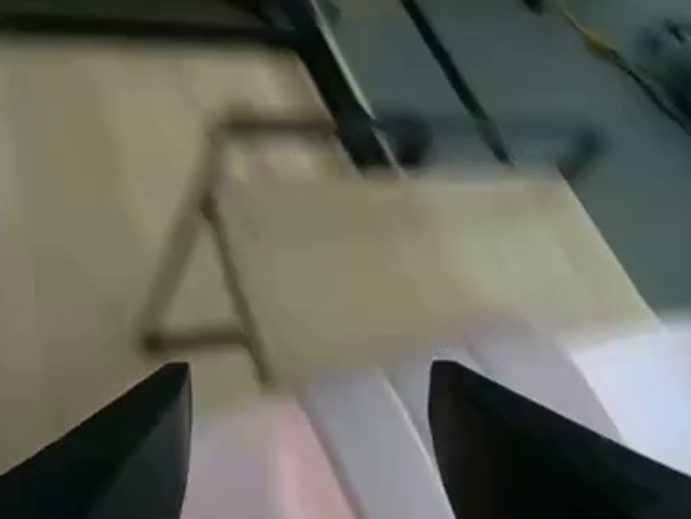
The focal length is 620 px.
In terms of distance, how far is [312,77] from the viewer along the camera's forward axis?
55.5 cm

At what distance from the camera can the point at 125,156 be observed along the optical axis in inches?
16.55

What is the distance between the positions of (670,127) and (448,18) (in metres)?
1.08

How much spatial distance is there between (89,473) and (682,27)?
3.70 m

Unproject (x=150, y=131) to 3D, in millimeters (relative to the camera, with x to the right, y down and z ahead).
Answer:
(-143, -94, 443)

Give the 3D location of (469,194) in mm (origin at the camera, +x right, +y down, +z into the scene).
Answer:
(57, -30, 301)

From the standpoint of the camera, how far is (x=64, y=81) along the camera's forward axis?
0.43 meters

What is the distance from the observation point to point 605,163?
8.110ft

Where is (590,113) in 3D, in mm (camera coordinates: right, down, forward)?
(960, -576, 2636)

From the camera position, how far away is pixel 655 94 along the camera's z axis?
9.777ft

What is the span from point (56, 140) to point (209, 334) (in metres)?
0.17

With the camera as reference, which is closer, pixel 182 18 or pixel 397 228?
pixel 397 228

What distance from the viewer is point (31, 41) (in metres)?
0.45

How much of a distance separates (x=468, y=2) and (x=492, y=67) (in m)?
0.43

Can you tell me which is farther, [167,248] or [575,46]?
[575,46]

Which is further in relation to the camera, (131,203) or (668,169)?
(668,169)

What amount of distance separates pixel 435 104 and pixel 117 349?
2.02 m

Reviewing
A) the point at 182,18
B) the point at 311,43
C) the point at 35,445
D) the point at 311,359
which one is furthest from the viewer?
the point at 311,43

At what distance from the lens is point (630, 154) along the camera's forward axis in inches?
101.93

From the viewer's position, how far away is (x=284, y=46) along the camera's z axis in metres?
0.56

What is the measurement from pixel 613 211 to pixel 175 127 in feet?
6.98

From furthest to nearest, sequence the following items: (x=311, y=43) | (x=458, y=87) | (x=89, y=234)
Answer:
(x=458, y=87), (x=311, y=43), (x=89, y=234)

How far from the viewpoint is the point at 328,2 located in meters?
2.34
